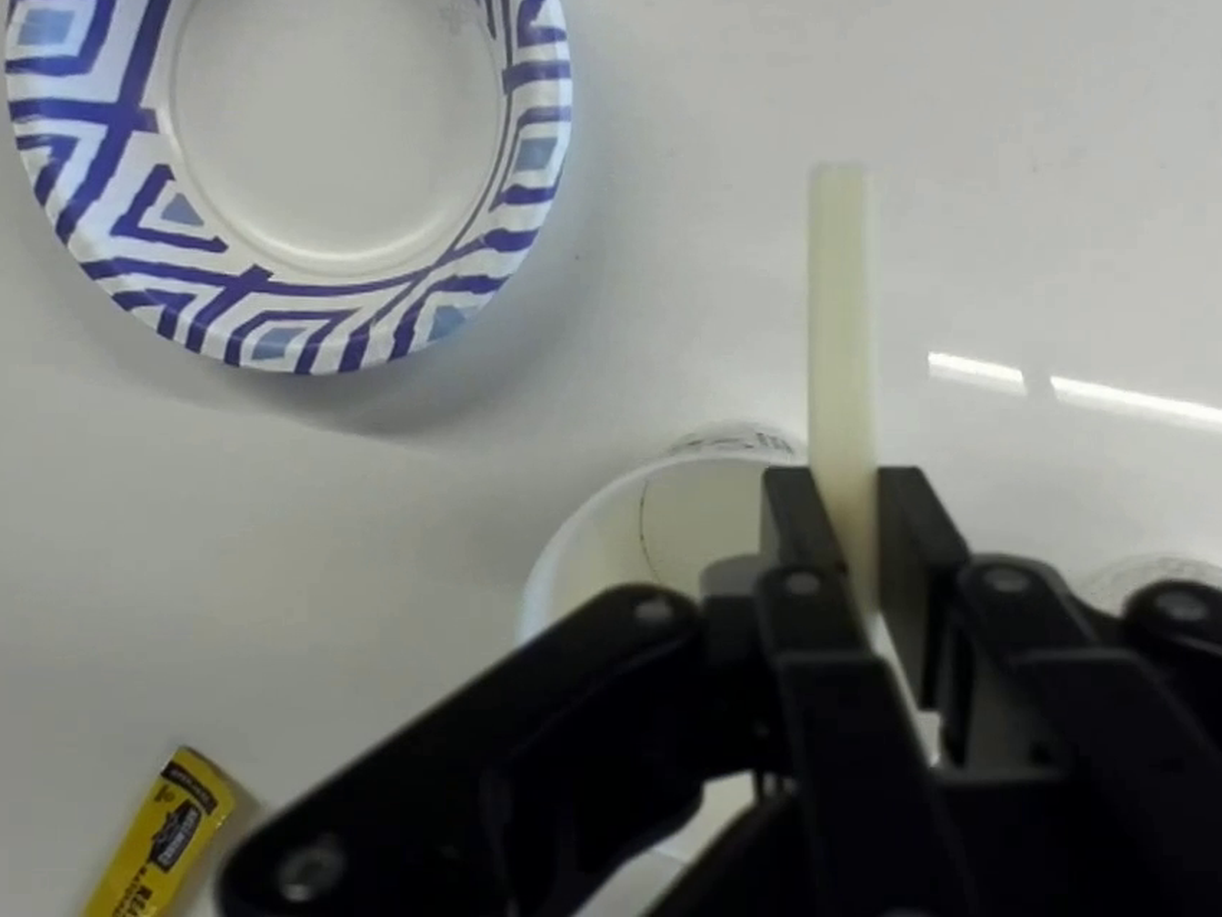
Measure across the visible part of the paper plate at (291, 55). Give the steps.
Actual size ≈ 14.7 cm
Edge pixels: (15, 127), (569, 127)
Size in the image = 569 − 15 = 554 px
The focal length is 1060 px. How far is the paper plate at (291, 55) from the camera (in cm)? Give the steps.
Depth = focal length × actual size ÷ size in the image = 1060 × 14.7 ÷ 554 = 28.1 cm
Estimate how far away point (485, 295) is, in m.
0.278
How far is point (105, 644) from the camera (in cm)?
34.2
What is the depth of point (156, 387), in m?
0.327
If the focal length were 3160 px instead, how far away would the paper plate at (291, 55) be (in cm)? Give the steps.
Depth = focal length × actual size ÷ size in the image = 3160 × 14.7 ÷ 554 = 83.8 cm
